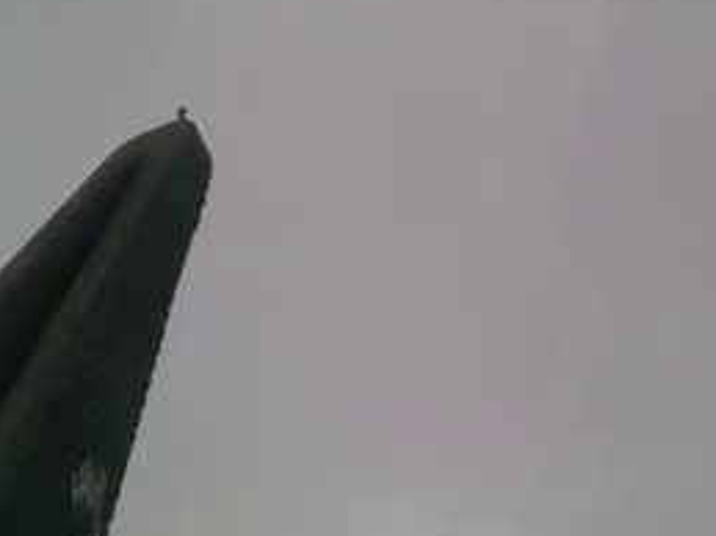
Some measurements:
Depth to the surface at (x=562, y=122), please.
About 367mm.

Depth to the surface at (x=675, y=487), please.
About 247mm.

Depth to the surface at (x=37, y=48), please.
About 420mm.

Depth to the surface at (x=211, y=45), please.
About 417mm.

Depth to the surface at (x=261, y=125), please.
About 373mm.

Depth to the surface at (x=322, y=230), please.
About 327mm.

